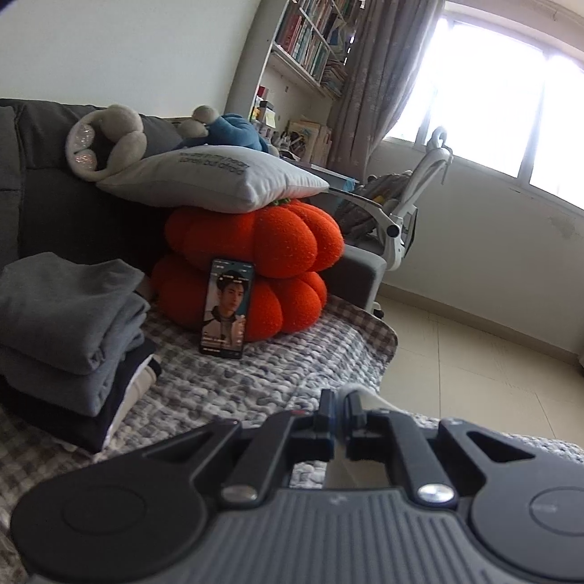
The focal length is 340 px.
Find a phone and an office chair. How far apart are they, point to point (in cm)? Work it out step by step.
Phone: pixel (226, 307), depth: about 52.4 cm
Office chair: pixel (403, 211), depth: about 140.3 cm
Difference across the image: about 64.9 cm
Depth difference = 140.3 - 52.4 = 87.9 cm
Distance = sqrt(difference across the image^2 + depth difference^2) = sqrt(64.9^2 + 87.9^2) = 109.3 cm
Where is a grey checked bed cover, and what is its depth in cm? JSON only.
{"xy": [268, 373], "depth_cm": 51.8}
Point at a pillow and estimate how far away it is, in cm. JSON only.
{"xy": [214, 179], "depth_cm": 47.8}
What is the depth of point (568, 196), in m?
1.826
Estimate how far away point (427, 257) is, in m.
2.226
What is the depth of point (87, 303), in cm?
26.3
